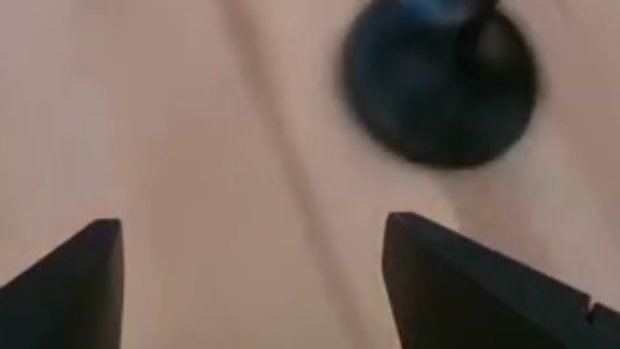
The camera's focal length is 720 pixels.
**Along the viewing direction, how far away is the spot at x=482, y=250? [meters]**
Approximately 0.097 meters.

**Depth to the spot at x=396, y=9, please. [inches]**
Somewhere near 9.8 inches.

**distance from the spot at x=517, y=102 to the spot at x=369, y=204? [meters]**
approx 0.058 meters

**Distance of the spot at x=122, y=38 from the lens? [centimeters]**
24.1 centimeters.

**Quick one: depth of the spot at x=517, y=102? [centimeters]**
Approximately 24.4 centimeters.

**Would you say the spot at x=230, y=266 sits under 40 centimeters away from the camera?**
Yes.

